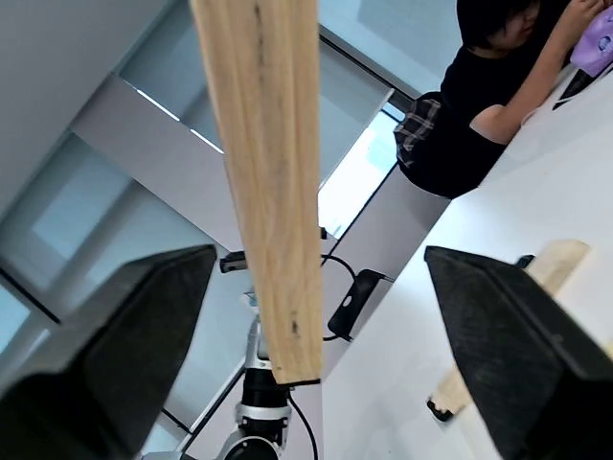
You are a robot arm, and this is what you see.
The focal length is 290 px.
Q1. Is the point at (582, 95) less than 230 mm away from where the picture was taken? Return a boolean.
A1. false

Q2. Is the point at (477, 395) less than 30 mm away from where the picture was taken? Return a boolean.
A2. false

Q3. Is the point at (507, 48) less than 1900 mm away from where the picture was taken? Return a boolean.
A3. true

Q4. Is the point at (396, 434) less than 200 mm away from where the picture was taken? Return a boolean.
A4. false

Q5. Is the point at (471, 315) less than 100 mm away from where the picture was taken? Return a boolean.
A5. true

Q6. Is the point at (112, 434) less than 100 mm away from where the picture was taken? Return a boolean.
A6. true

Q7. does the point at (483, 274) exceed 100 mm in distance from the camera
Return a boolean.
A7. false

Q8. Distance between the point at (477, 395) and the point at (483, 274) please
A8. That's roughly 31 mm.

